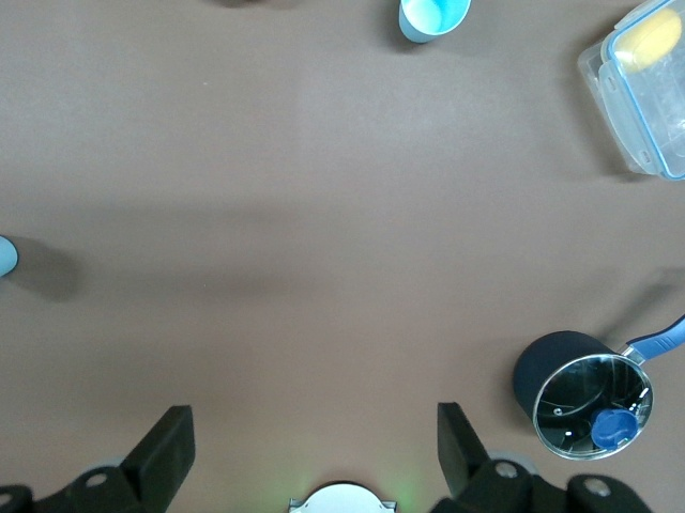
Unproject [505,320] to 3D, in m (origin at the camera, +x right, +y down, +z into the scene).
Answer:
(0.249, 0.096, 0.641)

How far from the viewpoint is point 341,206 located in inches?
23.17

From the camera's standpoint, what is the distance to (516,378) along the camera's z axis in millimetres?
657

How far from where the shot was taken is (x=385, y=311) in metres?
0.63

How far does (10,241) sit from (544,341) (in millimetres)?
805

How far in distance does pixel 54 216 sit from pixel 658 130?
81.1cm

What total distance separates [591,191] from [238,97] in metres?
0.51

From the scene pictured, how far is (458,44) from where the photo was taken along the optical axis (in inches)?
21.17

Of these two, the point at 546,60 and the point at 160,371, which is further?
the point at 160,371

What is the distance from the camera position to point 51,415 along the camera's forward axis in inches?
26.01

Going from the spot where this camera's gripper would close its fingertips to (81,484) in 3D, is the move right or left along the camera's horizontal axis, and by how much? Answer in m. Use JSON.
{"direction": "left", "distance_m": 0.054}

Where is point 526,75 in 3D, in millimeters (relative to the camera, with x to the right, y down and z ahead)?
(242, -245, 550)

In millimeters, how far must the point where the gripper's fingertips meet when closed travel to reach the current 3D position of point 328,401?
534

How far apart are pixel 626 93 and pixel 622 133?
0.06m

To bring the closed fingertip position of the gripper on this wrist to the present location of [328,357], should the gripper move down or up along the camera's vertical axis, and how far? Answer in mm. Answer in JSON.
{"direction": "down", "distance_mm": 96}

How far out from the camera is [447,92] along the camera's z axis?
55.3cm

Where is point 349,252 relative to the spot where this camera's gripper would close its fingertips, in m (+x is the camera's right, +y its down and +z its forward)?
(0.017, -0.068, 0.442)

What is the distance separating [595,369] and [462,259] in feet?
0.83

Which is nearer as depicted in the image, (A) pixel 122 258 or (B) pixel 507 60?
(B) pixel 507 60

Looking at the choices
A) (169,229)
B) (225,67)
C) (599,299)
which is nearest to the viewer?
(225,67)

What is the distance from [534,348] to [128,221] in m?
0.64

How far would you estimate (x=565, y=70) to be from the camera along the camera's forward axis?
54.9cm

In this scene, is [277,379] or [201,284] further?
[277,379]

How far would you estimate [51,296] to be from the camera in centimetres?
61.2

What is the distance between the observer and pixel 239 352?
64.3 cm

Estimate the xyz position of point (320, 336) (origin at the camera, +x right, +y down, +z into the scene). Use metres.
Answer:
(-0.038, 0.120, 0.639)

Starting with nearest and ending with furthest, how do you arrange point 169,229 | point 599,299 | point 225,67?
point 225,67 → point 169,229 → point 599,299
